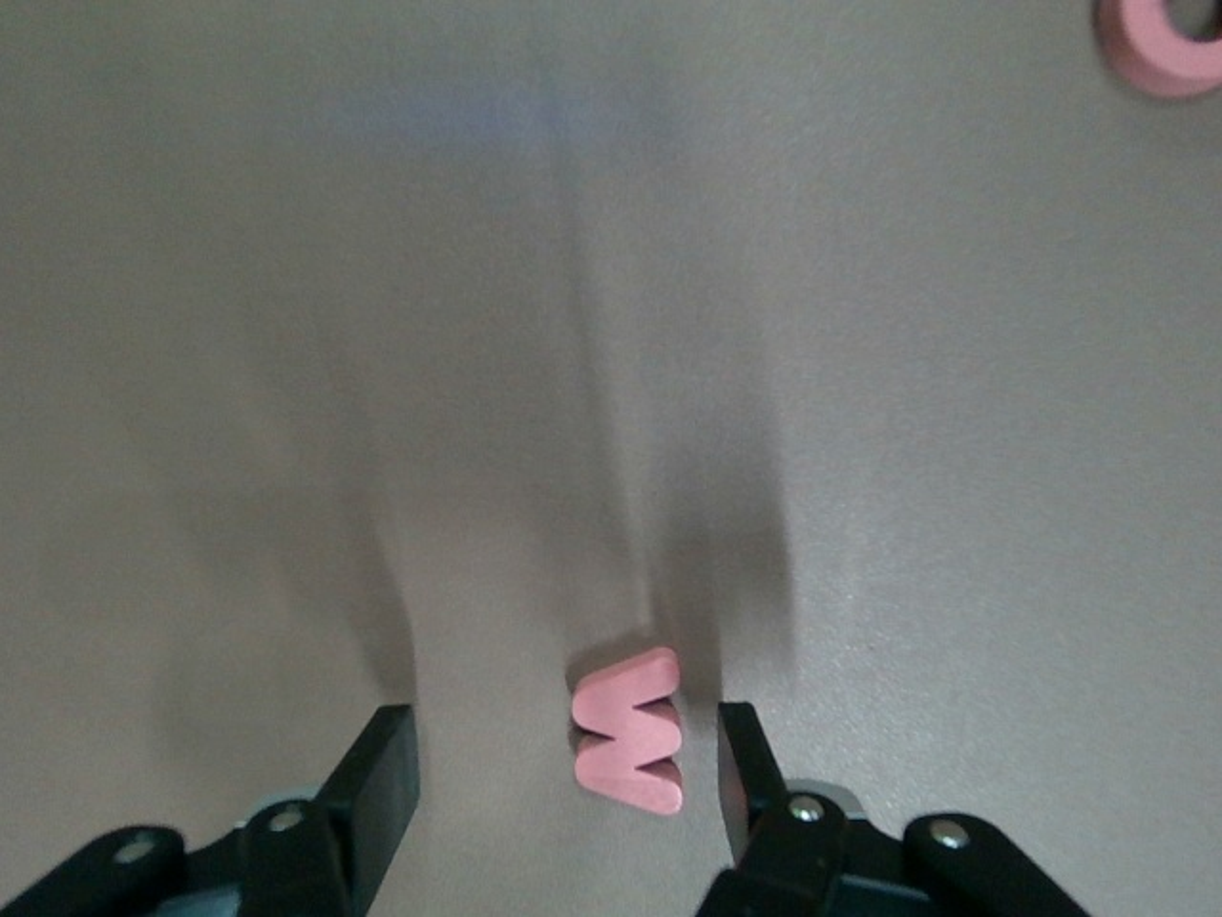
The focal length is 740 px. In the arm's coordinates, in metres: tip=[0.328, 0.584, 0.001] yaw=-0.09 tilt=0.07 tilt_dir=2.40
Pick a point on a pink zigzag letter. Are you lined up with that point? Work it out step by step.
Pink zigzag letter: pixel (625, 765)
Where the gripper would land: (569, 716)
Gap right in the image ~ 0.013 m
Gap up in the image ~ -0.008 m
Image right, in the arm's axes = (cos(yaw), sin(yaw)) = (cos(-0.09), sin(-0.09)) = (0.996, -0.090)
Image up, in the arm's axes = (-sin(yaw), cos(yaw)) = (0.090, 0.996)
Move = gap right * image right + gap up * image up = 0.013 * (0.996, -0.090) + (-0.008) * (0.090, 0.996) = (0.012, -0.009) m
Target = tip + move = (0.328, 0.584) + (0.012, -0.009) = (0.340, 0.575) m
Length of the move = sqrt(0.012**2 + (-0.009)**2) = 0.015 m
Lined up (within 0.02 m)? 0.015 < 0.02, so yes
